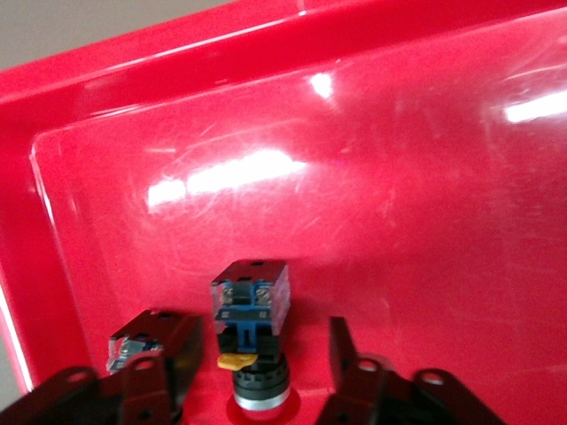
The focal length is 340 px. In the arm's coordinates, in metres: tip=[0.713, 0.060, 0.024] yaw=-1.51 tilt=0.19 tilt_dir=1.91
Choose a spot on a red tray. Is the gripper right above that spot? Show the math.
Red tray: at (370, 143)
Going straight down, the gripper lands at: (264, 346)
Offset right in the picture ≈ 0.049 m
Offset up in the picture ≈ 0.095 m
Picture right, in the arm's axes = (cos(yaw), sin(yaw)) = (cos(-1.51), sin(-1.51)) = (0.061, -0.998)
Picture up, in the arm's axes = (-sin(yaw), cos(yaw)) = (0.998, 0.061)
Move = offset right × picture right + offset up × picture up = 0.049 × (0.061, -0.998) + 0.095 × (0.998, 0.061) = (0.098, -0.043) m
New position = tip + move = (0.713, 0.060) + (0.098, -0.043) = (0.811, 0.017) m
Distance to move = √(0.098² + (-0.043)²) = 0.107 m
Lined up (within 0.02 m)? 0.107 ≥ 0.02, so no
